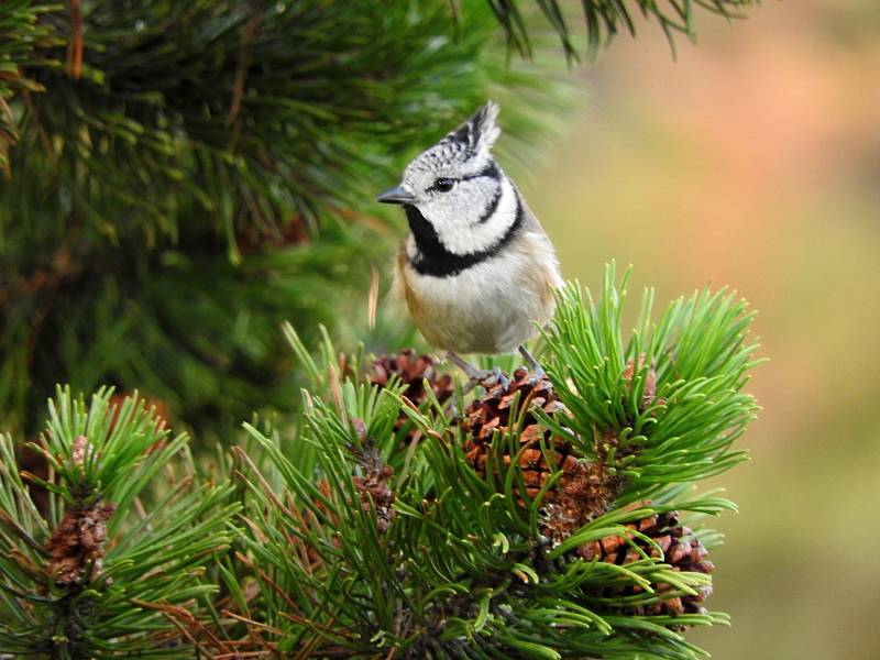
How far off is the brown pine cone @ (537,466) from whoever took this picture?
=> Approximately 41.3 cm
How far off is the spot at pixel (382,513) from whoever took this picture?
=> Approximately 42.6 cm
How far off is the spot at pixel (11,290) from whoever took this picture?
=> Approximately 58.2 cm
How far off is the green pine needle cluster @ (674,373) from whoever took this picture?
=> Approximately 41.6 cm
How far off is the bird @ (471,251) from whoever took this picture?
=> Approximately 57.5 cm
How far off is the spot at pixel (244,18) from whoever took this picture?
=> Approximately 50.3 cm
